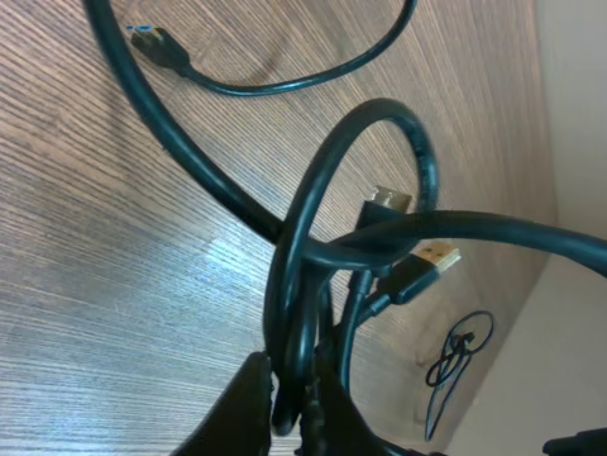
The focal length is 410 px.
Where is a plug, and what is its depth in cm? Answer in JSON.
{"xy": [157, 44], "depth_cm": 17.9}
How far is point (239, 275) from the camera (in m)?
0.269
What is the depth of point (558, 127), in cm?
57.7
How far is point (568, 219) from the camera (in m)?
0.796
